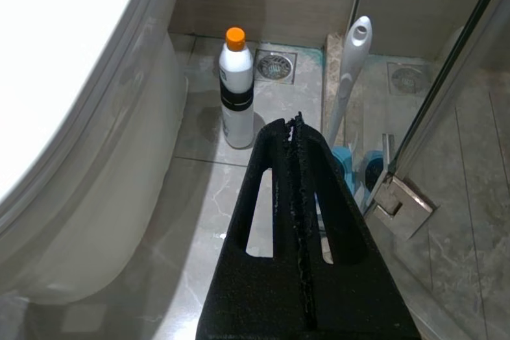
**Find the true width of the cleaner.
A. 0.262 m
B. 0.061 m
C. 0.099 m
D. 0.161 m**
B. 0.061 m

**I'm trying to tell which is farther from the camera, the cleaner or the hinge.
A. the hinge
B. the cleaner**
B. the cleaner

